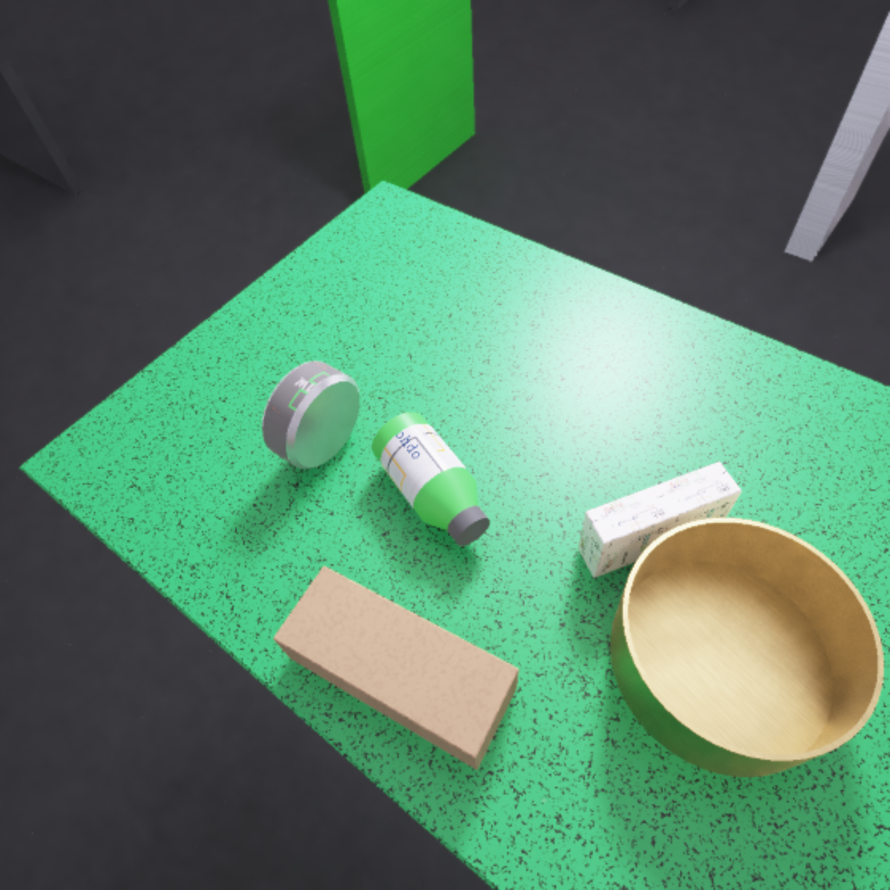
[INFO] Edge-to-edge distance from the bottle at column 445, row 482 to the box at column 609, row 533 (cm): 6.6
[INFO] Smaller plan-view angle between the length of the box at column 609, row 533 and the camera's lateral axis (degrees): 20
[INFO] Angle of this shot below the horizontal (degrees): 55
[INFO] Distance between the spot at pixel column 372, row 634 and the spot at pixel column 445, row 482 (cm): 12.0
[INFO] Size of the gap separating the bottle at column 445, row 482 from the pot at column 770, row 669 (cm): 10.6
